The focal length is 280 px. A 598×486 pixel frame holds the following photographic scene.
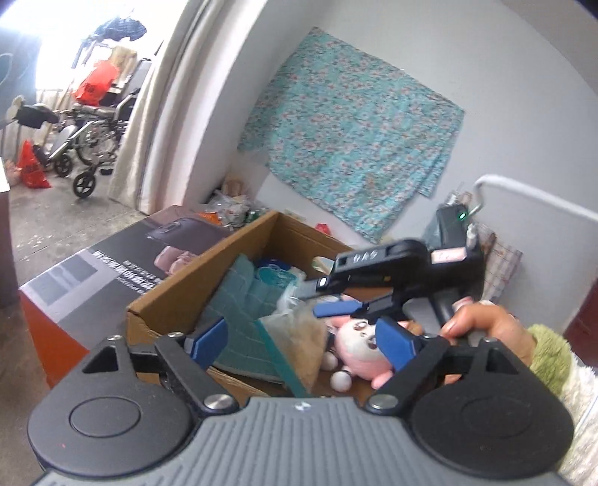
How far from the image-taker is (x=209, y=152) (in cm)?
163.6

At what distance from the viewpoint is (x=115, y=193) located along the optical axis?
1433 mm

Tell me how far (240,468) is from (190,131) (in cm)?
173.8

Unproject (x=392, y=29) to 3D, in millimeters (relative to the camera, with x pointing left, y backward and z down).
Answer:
(-666, -1475, -1645)

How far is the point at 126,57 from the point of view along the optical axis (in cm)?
140.6

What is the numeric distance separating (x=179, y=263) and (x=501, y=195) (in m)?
2.130

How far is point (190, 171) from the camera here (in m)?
1.546

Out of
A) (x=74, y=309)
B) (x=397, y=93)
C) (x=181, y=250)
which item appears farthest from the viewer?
(x=397, y=93)

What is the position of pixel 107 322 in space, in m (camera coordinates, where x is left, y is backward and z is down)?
(0.274, -0.318, 0.096)

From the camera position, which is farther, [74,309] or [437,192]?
[437,192]

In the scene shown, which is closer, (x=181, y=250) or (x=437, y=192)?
(x=181, y=250)

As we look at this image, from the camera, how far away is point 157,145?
56.16 inches

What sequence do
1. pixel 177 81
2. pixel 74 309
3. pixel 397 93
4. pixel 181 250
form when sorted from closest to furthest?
pixel 74 309 < pixel 181 250 < pixel 177 81 < pixel 397 93

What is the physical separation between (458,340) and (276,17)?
190.7 centimetres

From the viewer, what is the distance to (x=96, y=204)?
1291mm

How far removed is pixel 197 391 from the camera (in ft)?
0.205

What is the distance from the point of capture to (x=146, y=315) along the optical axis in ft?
0.609

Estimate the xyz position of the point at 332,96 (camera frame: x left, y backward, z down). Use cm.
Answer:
(-22.0, -176.5, -112.6)

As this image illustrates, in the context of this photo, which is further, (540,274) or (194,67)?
(540,274)

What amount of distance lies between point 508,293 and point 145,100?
3.016m

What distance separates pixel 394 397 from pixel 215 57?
5.734 ft

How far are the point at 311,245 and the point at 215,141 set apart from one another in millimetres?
1430

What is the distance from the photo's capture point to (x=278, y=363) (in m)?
0.286
